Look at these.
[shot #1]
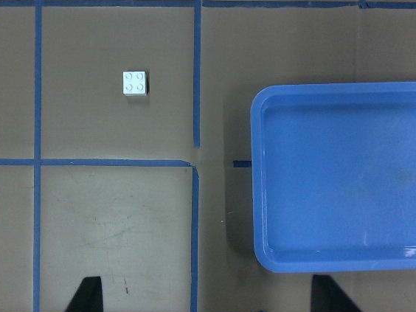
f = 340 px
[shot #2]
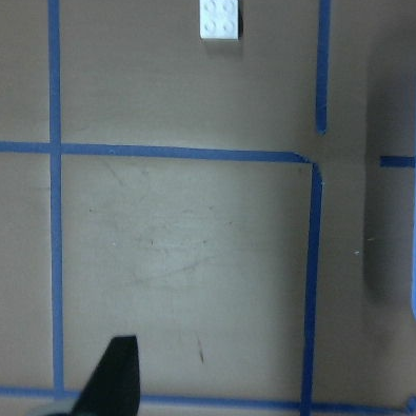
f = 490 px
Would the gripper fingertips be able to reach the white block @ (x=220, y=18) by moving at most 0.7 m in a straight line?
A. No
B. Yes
B. Yes

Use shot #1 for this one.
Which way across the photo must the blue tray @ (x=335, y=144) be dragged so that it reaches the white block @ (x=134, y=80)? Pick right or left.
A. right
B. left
B. left

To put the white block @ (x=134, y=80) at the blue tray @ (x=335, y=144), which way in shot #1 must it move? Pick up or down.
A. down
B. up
A. down

